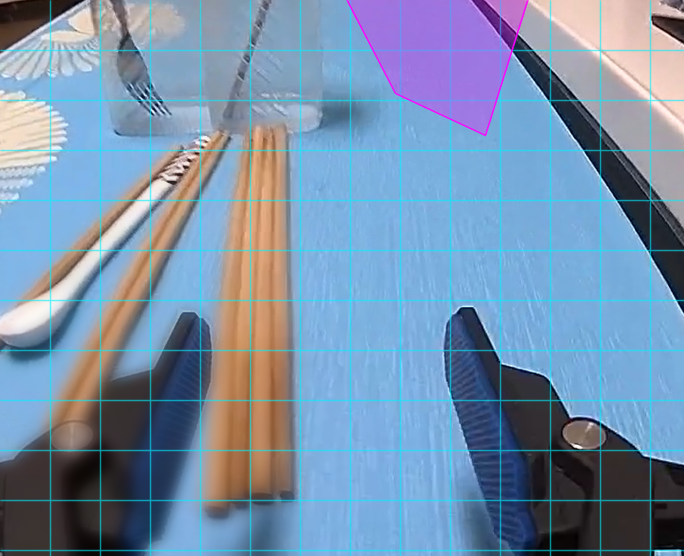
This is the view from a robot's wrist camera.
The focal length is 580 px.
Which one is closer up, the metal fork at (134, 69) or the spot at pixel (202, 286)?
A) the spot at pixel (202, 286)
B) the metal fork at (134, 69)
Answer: A
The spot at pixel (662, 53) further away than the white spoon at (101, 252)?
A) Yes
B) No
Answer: A
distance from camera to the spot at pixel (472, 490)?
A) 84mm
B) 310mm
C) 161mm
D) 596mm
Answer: C
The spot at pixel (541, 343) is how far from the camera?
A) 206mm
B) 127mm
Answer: A
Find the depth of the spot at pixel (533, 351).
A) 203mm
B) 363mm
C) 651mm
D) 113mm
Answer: A
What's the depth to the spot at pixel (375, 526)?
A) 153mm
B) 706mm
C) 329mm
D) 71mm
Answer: A
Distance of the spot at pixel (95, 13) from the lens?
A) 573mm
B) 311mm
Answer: B
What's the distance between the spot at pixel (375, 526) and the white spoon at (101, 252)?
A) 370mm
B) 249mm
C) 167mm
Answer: C
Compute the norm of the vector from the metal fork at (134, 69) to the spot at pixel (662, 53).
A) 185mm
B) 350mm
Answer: B
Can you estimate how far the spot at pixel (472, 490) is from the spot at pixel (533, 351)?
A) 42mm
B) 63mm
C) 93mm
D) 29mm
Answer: B
